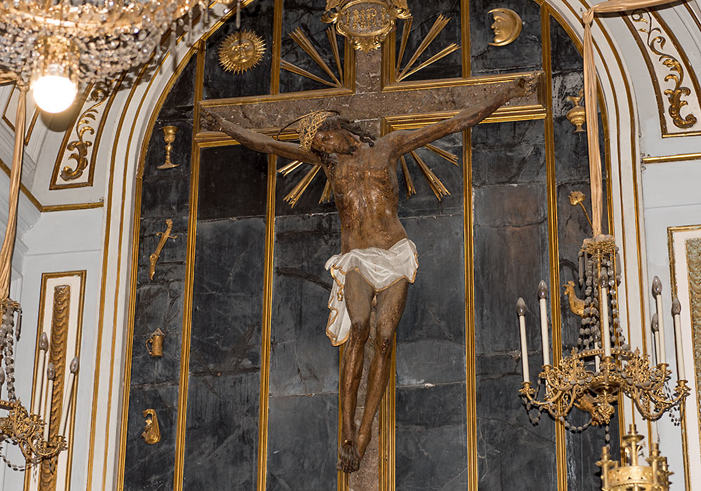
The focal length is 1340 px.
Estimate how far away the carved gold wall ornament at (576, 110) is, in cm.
980.5
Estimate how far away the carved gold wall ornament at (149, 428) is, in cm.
960.2
